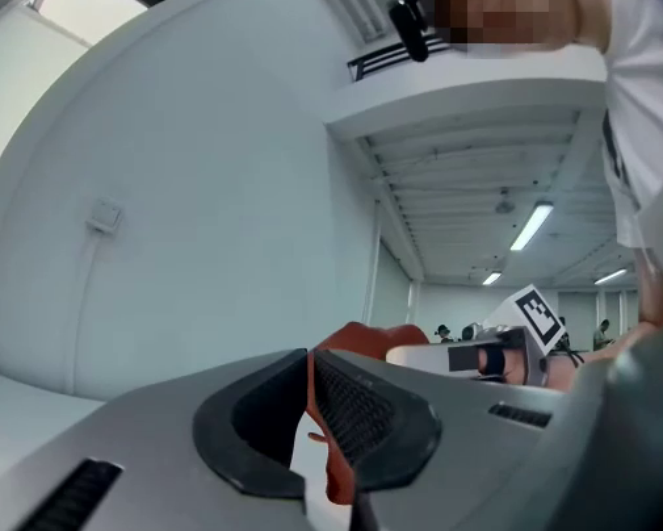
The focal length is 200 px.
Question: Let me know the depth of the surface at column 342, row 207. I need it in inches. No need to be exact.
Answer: 57 in

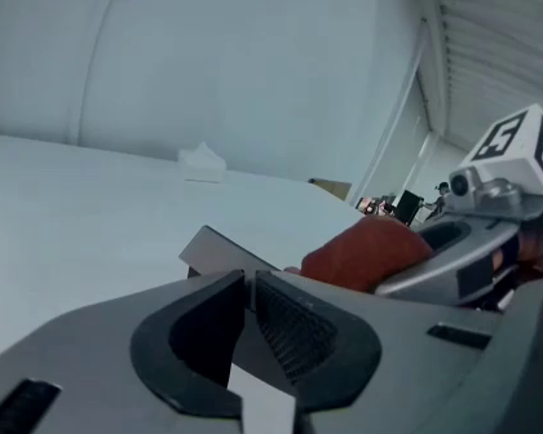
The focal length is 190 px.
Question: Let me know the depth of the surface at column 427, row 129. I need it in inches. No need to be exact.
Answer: 131 in

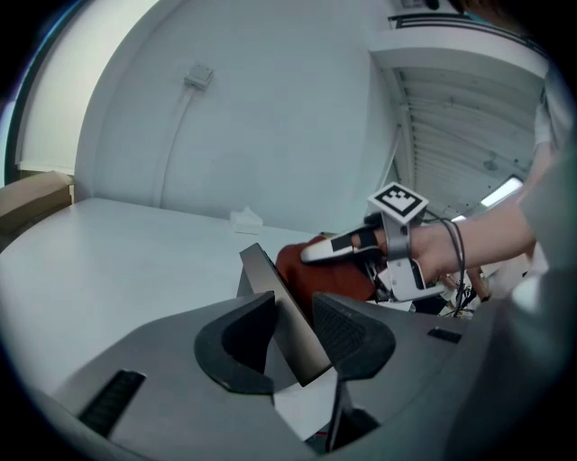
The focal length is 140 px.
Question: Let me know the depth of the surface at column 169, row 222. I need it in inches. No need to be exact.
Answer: 13 in

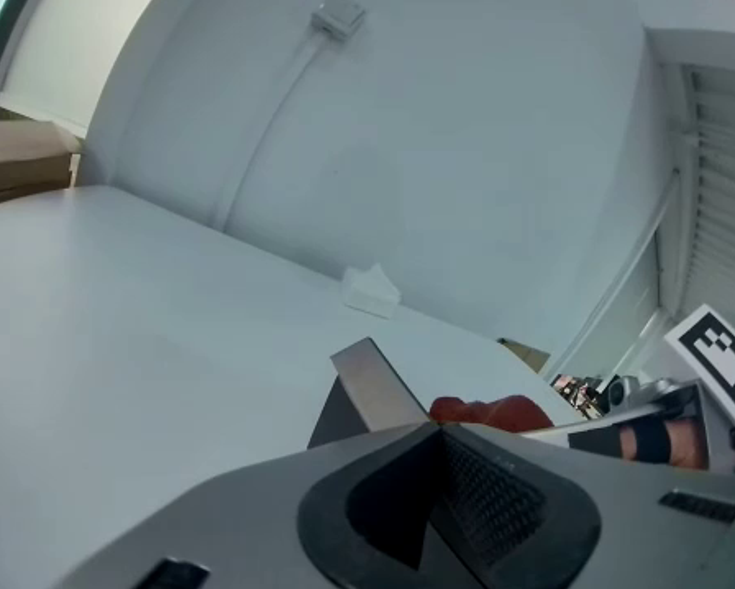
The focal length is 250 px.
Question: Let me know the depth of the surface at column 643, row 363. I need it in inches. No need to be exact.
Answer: 104 in

